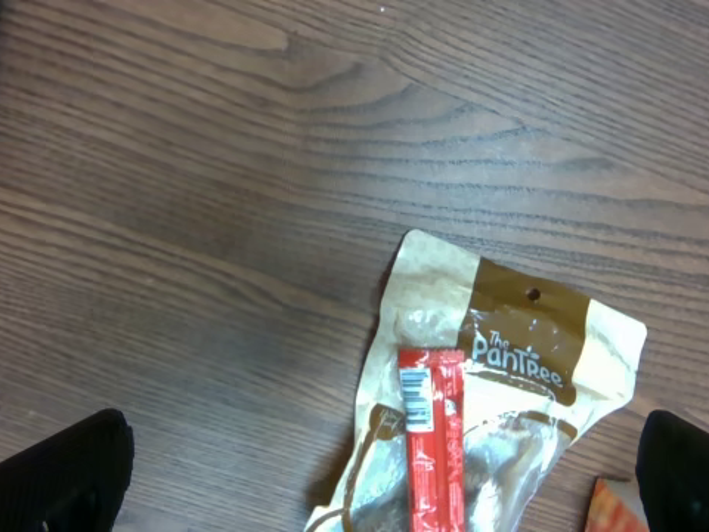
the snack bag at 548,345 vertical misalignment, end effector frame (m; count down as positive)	0.08
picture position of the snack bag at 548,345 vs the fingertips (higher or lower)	higher
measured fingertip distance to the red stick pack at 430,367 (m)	0.15
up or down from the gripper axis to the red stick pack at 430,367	down
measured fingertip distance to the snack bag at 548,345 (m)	0.19
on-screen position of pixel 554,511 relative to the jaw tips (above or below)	below
